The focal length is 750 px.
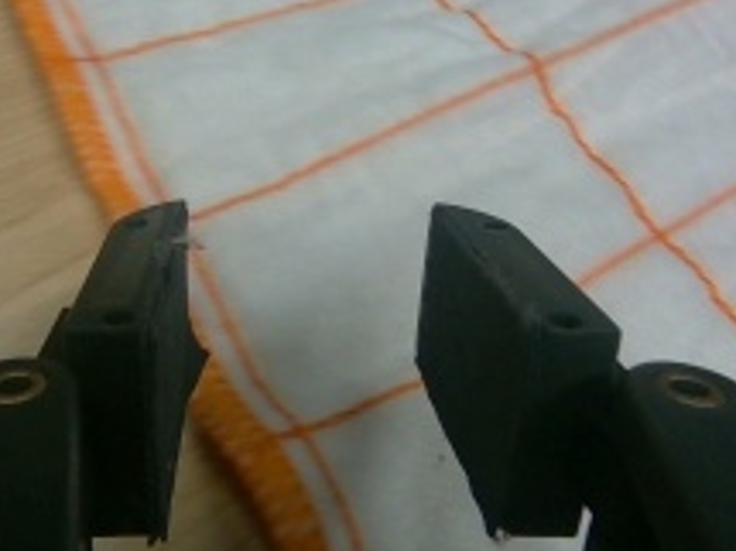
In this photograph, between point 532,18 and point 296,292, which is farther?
point 532,18

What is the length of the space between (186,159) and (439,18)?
7.3 cm

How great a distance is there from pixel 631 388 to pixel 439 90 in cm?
10.6

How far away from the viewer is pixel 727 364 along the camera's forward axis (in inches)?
5.68

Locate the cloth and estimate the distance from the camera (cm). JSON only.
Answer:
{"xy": [542, 1], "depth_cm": 18.8}

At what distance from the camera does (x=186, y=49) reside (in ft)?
0.521

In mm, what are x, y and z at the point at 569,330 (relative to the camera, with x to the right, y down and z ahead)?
(19, 5, 75)

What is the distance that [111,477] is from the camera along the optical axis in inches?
2.90

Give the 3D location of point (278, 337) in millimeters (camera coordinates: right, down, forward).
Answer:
(-16, 11, 129)

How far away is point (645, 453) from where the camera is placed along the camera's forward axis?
0.217 ft

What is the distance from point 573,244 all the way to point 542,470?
0.265ft

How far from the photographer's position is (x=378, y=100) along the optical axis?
0.161 m

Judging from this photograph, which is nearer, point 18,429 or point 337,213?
point 18,429

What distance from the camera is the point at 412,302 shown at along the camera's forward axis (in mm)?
138

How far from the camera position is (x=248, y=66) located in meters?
0.159

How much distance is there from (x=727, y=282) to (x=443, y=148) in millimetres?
59

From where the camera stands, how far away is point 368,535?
4.55 inches

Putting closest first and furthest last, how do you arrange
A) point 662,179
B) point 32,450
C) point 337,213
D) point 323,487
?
point 32,450, point 323,487, point 337,213, point 662,179
